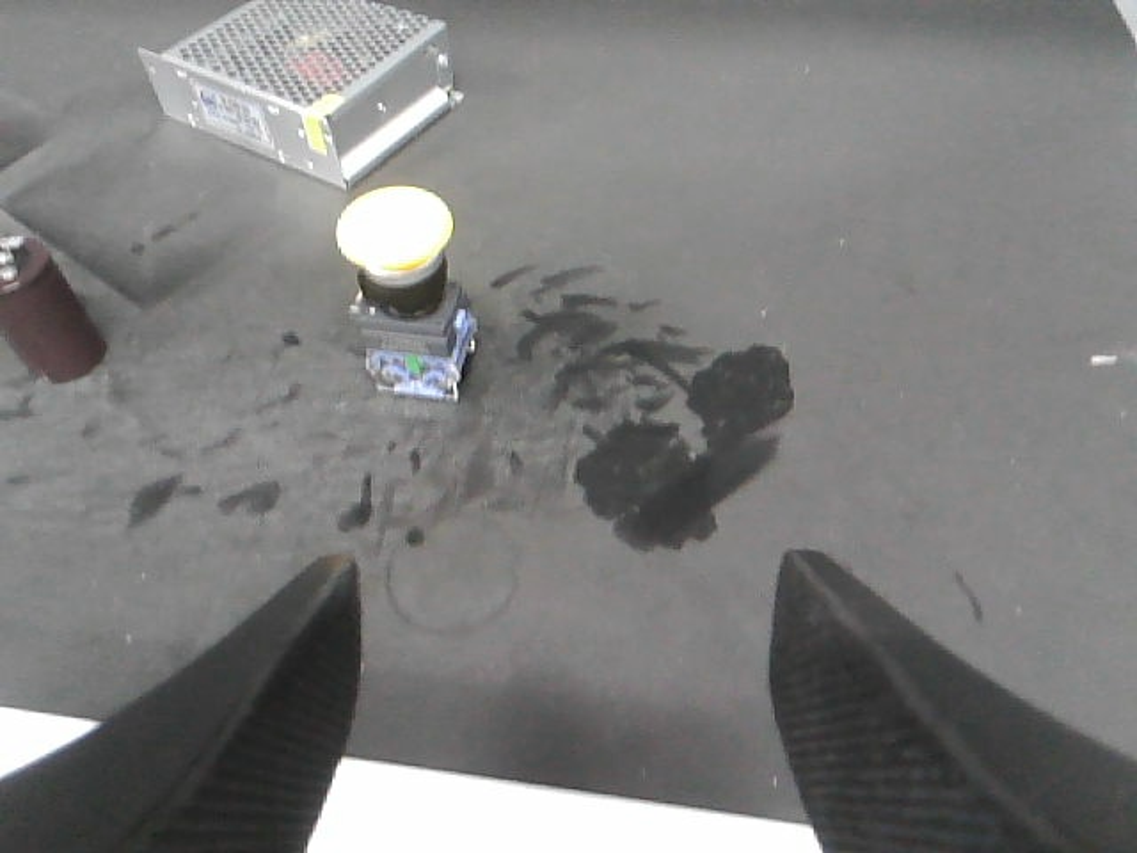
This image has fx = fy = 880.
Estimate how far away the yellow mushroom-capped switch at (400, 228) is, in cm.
29.6
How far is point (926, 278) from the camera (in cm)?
38.1
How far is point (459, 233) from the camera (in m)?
0.408
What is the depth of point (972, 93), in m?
0.472
